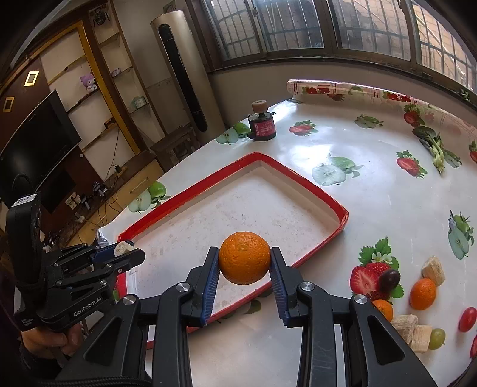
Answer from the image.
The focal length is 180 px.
Question: If the dark grape at x=391, y=278 were pushed sideways until it fit snugly against the orange at x=244, y=257, which way would it travel in the photo, left or right?
Answer: left

Question: Tap the orange at x=244, y=257 on its left side, camera view. Does the orange at x=244, y=257 end up farther or closer, relative to the dark grape at x=391, y=278?
Answer: closer

